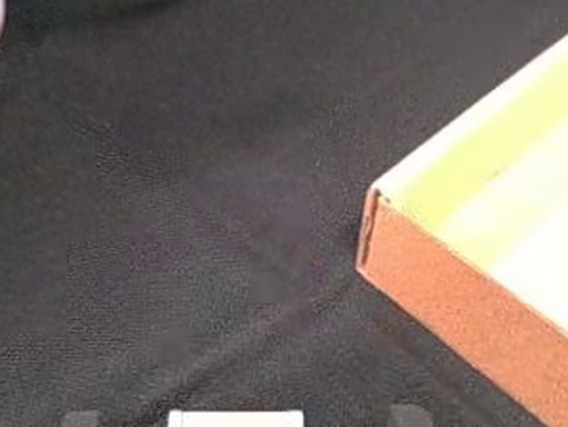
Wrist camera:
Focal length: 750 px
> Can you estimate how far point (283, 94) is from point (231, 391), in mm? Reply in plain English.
In the real scene, point (231, 391) and point (283, 94) are separated by 124 millimetres, point to point.
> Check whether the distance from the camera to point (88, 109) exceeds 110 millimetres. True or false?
True.
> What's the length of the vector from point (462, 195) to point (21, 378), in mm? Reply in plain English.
Measured in 3D, the distance from point (462, 195) to point (21, 378) is 148 millimetres.
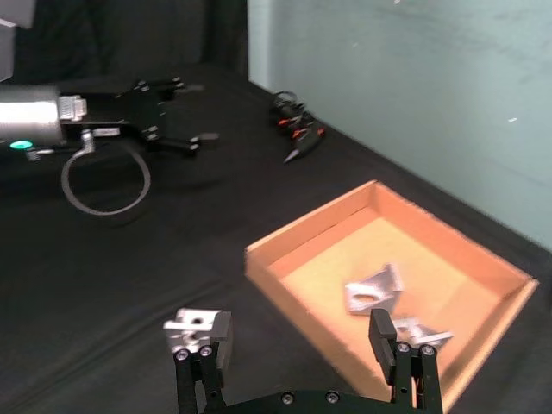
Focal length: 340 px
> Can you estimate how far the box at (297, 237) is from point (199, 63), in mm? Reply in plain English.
In the real scene, point (199, 63) and the box at (297, 237) are separated by 622 millimetres, point to point.
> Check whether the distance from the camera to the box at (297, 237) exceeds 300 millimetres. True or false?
True.
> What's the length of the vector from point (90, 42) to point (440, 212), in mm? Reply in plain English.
Measured in 3D, the distance from point (90, 42) to point (440, 212) is 776 millimetres.
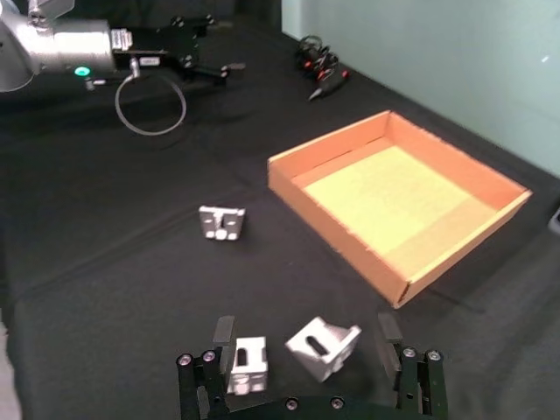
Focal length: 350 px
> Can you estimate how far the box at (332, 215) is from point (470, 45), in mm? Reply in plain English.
In the real scene, point (470, 45) and the box at (332, 215) are separated by 641 millimetres, point to point.
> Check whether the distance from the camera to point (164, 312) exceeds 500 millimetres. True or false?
False.
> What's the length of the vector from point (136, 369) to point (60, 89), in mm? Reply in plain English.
Measured in 3D, the distance from point (136, 369) to point (60, 89) is 491 millimetres.
